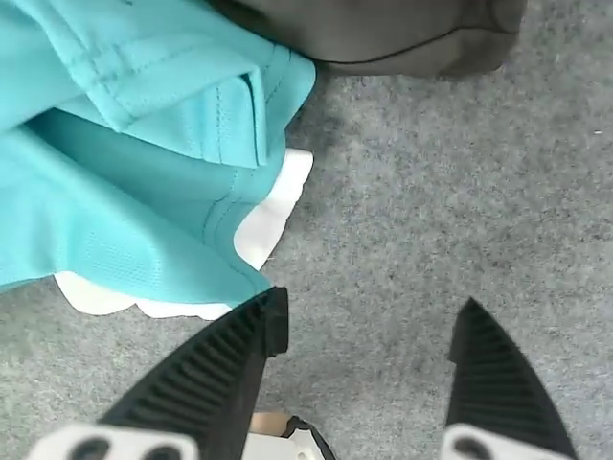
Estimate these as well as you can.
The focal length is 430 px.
Q1. Say the depth of the teal shirt near (124, 193).
A1. 14.0 cm

Q2. dist the teal shirt near (124, 193) to the spot at pixel (456, 73)?
A2. 14.9 cm

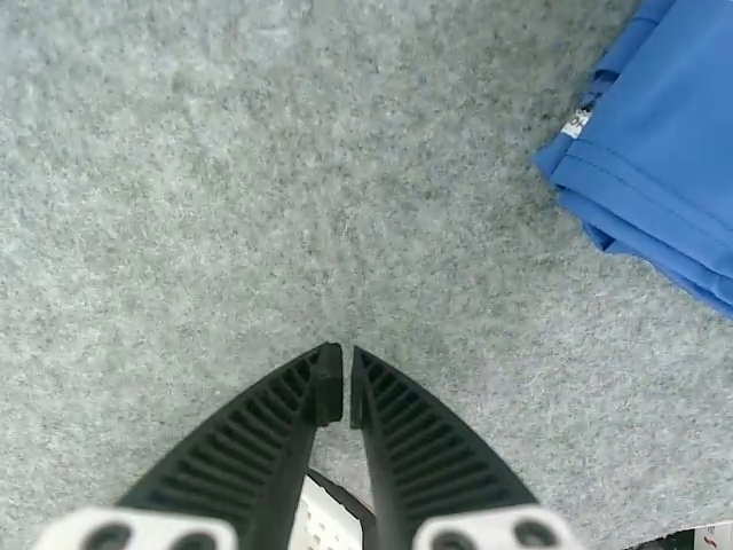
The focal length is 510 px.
Q3. Say the depth of the folded blue shirt near (670, 159).
A3. 18.4 cm

Q4. dist the spot at pixel (230, 190) to the folded blue shirt near (670, 159)?
A4. 16.9 cm

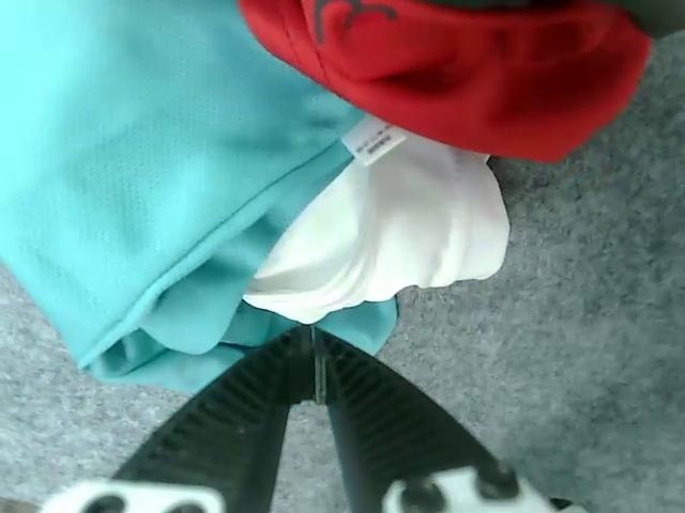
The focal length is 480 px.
Q5. Say the depth of the red shirt near (459, 64).
A5. 11.8 cm

Q6. dist the teal shirt near (128, 181) to the spot at pixel (508, 122)?
A6. 10.1 cm

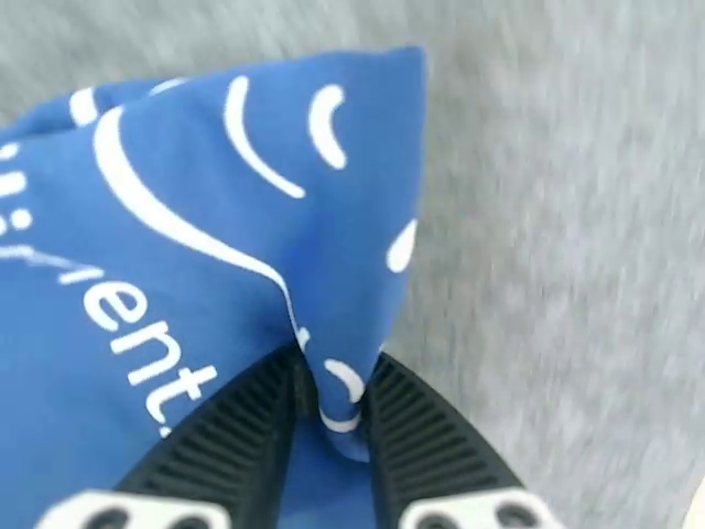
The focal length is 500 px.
Q7. Say the depth of the spot at pixel (453, 29).
A7. 18.4 cm

Q8. dist the spot at pixel (453, 29) to the spot at pixel (567, 475)?
A8. 20.7 cm

